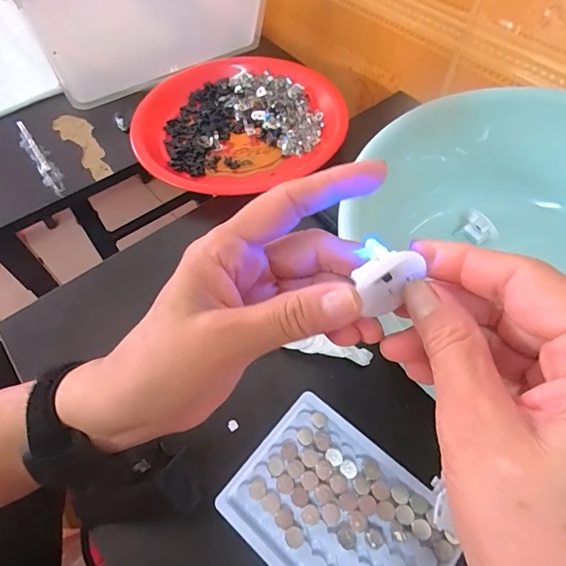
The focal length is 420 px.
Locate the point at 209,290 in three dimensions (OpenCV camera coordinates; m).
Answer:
(-0.031, 0.003, 0.174)

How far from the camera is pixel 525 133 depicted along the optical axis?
35.7 cm

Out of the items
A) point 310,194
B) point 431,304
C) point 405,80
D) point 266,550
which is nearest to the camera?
point 431,304

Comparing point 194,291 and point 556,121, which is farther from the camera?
point 556,121

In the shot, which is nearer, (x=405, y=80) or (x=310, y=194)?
(x=310, y=194)

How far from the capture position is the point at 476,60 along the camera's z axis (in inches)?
16.66

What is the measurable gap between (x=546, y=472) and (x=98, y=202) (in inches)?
22.23

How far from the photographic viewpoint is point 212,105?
47.8 cm

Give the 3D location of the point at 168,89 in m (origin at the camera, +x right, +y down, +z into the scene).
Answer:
(-0.135, -0.228, 0.479)

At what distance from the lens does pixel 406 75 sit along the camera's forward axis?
49.9 cm

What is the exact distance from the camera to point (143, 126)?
442mm

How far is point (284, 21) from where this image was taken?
1.928 feet

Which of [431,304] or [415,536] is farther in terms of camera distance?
[415,536]

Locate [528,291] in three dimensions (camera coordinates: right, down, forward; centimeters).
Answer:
(7.9, 0.2, 14.0)

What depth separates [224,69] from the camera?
0.498m

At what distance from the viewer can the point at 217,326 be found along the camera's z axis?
164mm

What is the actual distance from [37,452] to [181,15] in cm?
48.3

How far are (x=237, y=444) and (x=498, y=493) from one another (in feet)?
0.695

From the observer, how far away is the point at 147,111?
1.505ft

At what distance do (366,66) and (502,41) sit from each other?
0.595 ft

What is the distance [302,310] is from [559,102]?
1.027ft

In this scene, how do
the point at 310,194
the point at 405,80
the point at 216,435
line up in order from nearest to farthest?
the point at 310,194, the point at 216,435, the point at 405,80

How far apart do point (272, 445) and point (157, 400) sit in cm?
14.6
